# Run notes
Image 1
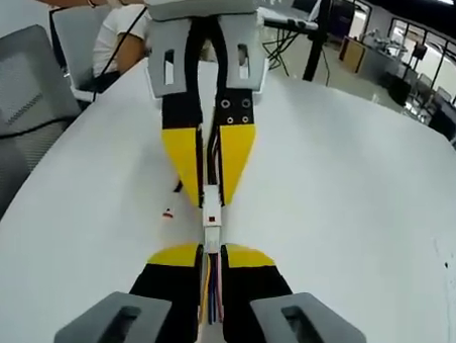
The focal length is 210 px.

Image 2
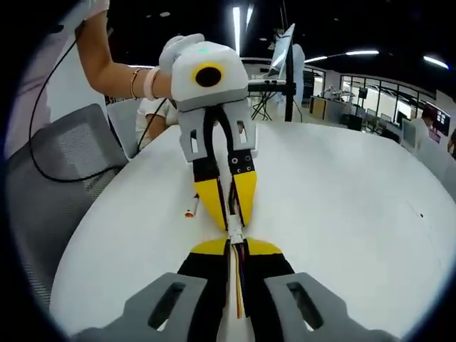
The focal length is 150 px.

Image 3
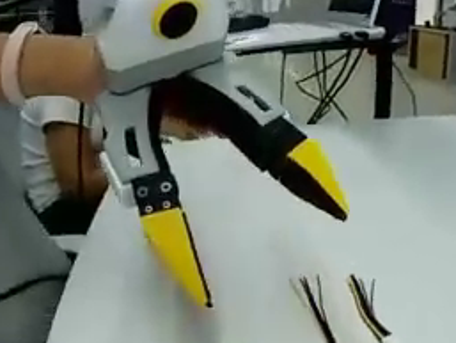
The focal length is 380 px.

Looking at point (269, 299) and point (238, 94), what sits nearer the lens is point (238, 94).
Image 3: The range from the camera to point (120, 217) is 40 cm.
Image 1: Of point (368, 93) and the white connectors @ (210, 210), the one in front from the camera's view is the white connectors @ (210, 210).
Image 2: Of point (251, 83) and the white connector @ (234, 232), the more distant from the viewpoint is point (251, 83).
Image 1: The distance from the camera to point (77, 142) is 23 cm.
